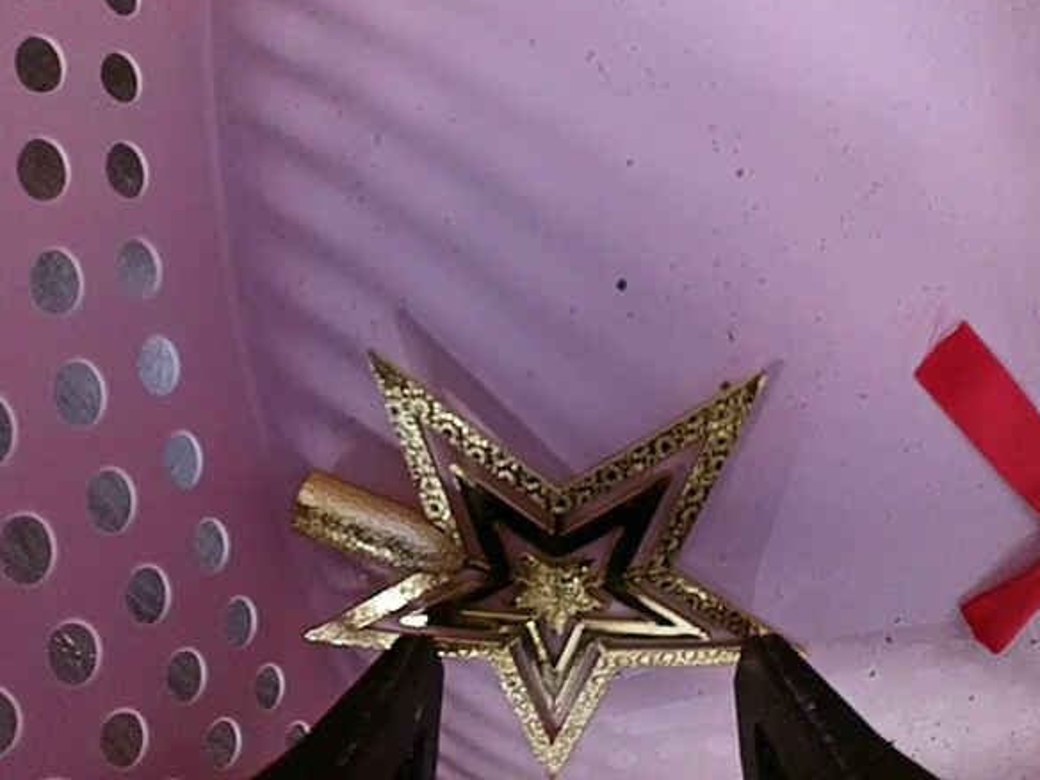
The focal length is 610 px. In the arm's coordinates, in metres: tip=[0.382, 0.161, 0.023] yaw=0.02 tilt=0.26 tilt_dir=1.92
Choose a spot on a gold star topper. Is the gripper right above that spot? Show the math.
Gold star topper: at (531, 576)
Where the gripper would land: (592, 647)
Error right in the picture ≈ -0.010 m
Error up in the picture ≈ 0.015 m
Picture right, in the arm's axes = (cos(yaw), sin(yaw)) = (cos(0.02), sin(0.02)) = (1.000, 0.020)
Picture up, in the arm's axes = (-sin(yaw), cos(yaw)) = (-0.020, 1.000)
Move = error right · picture right + error up · picture up = -0.010 · (1.000, 0.020) + 0.015 · (-0.020, 1.000) = (-0.010, 0.015) m
Goal = tip + move = (0.382, 0.161) + (-0.010, 0.015) = (0.372, 0.176) m
Distance to move = √((-0.010)² + 0.015²) = 0.018 m
Lined up (within 0.02 m)? 0.018 < 0.02, so yes
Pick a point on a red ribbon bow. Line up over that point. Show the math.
Red ribbon bow: at (964, 378)
Where the gripper would land: (592, 647)
Error right in the picture ≈ 0.061 m
Error up in the picture ≈ 0.049 m
Picture right, in the arm's axes = (cos(yaw), sin(yaw)) = (cos(0.02), sin(0.02)) = (1.000, 0.020)
Picture up, in the arm's axes = (-sin(yaw), cos(yaw)) = (-0.020, 1.000)
Move = error right · picture right + error up · picture up = 0.061 · (1.000, 0.020) + 0.049 · (-0.020, 1.000) = (0.060, 0.050) m
Goal = tip + move = (0.382, 0.161) + (0.060, 0.050) = (0.442, 0.211) m
Distance to move = √(0.060² + 0.050²) = 0.078 m
Lined up to begin with (within 0.02 m)? 0.078 ≥ 0.02, so no
